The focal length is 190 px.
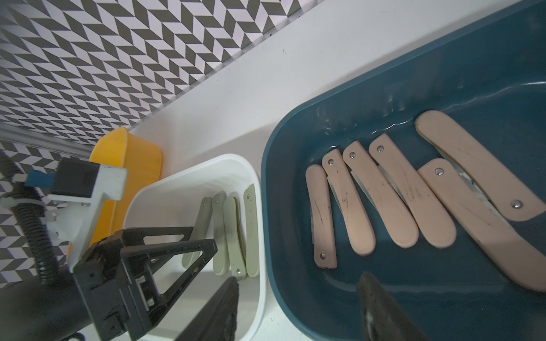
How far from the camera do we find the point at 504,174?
0.135 metres

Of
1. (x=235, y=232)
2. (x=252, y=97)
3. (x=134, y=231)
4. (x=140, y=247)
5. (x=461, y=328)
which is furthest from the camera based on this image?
(x=252, y=97)

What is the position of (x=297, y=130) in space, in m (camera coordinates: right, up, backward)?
(0.015, 0.040, -0.183)

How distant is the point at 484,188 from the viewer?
137mm

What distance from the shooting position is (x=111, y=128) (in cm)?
53.7

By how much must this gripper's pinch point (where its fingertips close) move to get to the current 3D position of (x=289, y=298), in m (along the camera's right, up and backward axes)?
(0.000, -0.030, -0.040)

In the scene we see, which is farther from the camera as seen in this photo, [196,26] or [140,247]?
[196,26]

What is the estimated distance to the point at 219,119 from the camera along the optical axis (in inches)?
12.52

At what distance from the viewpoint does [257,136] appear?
269 mm

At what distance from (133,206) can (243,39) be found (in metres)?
0.313

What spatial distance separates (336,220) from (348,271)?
43 mm

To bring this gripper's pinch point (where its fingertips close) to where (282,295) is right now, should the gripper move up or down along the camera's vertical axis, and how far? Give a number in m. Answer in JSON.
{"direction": "down", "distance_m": 0.026}

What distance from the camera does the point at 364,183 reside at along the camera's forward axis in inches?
7.08

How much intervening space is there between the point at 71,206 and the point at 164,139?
0.243m

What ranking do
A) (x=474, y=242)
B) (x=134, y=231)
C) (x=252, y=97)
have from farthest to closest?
(x=252, y=97), (x=134, y=231), (x=474, y=242)

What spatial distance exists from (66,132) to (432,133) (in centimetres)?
83.3

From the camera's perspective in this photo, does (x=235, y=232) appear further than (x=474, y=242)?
Yes

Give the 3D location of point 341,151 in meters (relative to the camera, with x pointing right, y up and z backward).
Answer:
(0.063, 0.024, -0.202)

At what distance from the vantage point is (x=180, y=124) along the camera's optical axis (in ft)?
1.208

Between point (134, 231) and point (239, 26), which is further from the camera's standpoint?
point (239, 26)

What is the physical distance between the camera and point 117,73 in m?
0.384

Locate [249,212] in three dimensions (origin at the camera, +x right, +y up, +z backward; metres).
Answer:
(-0.040, -0.043, -0.236)

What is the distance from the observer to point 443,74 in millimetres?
139

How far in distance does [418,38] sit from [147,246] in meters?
0.322

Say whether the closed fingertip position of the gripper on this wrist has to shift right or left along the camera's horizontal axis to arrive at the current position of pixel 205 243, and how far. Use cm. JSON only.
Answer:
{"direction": "left", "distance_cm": 8.7}

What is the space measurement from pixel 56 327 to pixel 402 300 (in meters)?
0.268

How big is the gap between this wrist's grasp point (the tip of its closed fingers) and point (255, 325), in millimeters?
78
